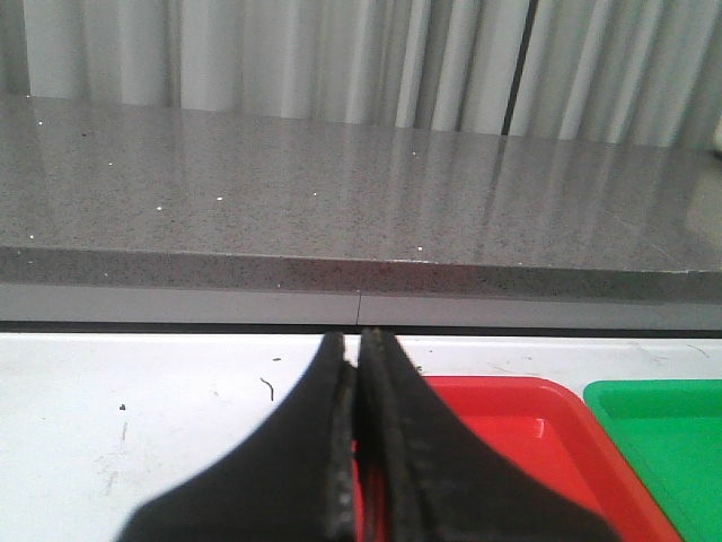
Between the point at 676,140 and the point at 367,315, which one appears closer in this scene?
the point at 367,315

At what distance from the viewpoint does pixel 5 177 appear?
0.69m

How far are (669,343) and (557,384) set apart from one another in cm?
24.1

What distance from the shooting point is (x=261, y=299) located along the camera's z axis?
0.59 metres

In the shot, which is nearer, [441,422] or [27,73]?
[441,422]

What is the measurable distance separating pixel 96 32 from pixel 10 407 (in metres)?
0.84

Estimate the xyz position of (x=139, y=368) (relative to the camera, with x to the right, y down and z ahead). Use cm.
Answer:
(-21.2, 11.7, 53.0)

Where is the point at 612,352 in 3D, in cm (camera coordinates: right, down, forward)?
(28.8, 12.3, 64.1)

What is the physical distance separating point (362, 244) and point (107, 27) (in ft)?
2.56

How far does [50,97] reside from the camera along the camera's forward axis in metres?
1.09

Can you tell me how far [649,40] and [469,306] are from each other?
2.924 ft

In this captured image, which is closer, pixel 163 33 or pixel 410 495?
pixel 410 495

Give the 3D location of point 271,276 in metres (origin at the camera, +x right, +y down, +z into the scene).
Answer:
(-0.094, 0.031, 0.574)

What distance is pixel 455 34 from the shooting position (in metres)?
1.14

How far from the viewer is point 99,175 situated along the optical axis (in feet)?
2.39

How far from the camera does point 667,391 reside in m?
0.53

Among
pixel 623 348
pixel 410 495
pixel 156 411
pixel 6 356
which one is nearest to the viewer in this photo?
pixel 410 495

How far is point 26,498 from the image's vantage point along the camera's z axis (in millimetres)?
390

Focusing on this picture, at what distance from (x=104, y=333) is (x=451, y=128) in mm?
874

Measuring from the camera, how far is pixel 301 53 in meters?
1.11

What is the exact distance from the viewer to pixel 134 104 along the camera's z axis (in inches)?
44.42

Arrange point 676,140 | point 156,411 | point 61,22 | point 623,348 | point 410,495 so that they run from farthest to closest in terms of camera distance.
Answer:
point 676,140, point 61,22, point 623,348, point 156,411, point 410,495

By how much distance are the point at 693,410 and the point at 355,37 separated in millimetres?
870
